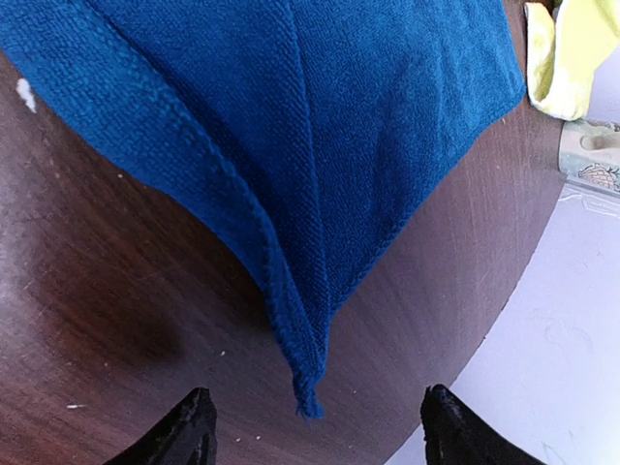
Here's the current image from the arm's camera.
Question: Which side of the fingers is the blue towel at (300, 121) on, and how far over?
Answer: Left: 6 millimetres

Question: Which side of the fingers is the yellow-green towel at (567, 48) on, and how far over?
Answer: Right: 218 millimetres

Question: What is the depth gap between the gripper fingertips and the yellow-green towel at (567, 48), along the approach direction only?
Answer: 182 millimetres

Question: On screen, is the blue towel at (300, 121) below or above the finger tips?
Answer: Above

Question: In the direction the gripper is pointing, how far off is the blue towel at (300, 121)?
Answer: 39 millimetres

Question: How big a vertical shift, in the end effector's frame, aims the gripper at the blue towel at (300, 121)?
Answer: Up: 79 millimetres

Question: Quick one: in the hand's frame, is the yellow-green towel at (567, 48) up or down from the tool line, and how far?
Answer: Up: 153 millimetres

